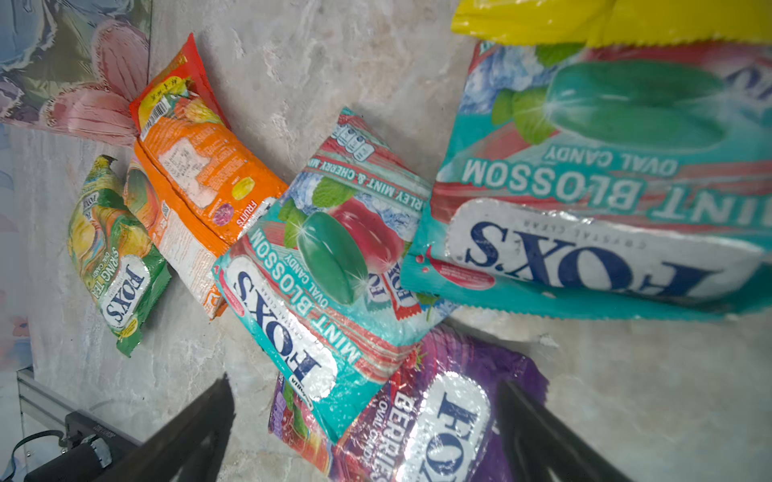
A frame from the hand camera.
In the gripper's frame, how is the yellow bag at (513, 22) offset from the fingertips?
5.8 cm right, 11.1 cm up, 6.4 cm forward.

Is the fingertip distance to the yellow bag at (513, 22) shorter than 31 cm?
Yep.

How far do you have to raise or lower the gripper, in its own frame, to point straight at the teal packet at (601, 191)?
5.9 cm up.

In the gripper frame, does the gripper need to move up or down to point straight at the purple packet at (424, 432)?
Down.

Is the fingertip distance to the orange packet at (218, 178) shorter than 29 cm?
Yep.

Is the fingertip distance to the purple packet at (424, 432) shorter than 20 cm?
Yep.

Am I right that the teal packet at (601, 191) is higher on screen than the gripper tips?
Yep.

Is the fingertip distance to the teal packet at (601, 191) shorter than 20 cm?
Yep.

